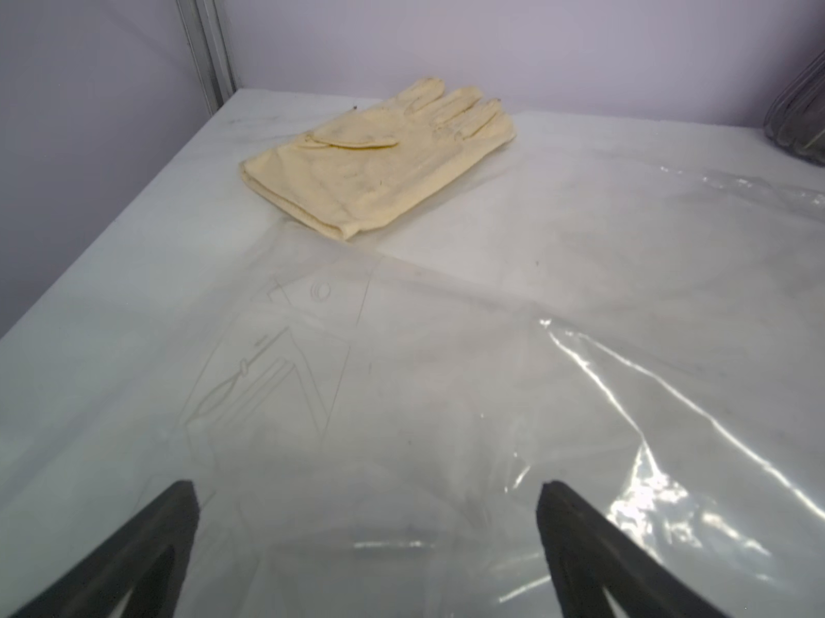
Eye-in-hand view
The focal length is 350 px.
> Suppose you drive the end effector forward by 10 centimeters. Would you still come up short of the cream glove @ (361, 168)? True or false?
true
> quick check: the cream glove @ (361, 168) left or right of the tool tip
left
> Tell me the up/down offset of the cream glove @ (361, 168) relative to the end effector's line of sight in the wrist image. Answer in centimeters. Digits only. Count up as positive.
5.3
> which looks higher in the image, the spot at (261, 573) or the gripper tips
the gripper tips
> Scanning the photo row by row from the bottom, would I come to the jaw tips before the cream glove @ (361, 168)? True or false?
true
